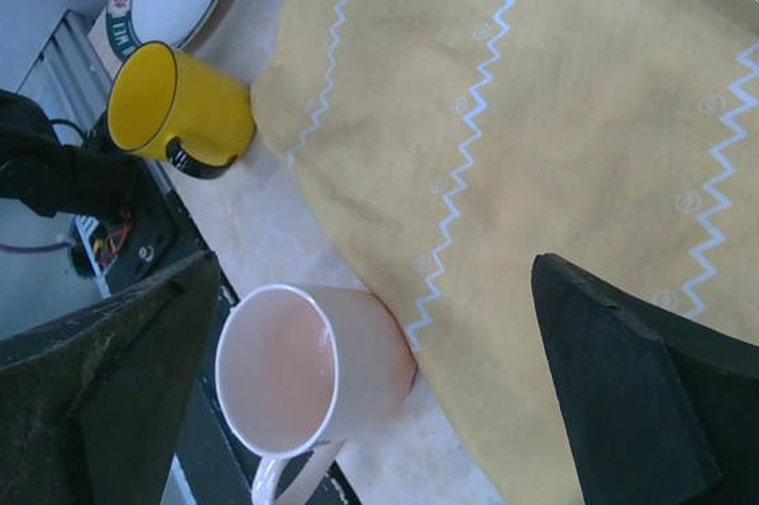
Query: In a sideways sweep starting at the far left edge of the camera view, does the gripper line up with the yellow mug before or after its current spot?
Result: Before.
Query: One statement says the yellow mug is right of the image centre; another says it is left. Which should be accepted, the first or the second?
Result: The second.
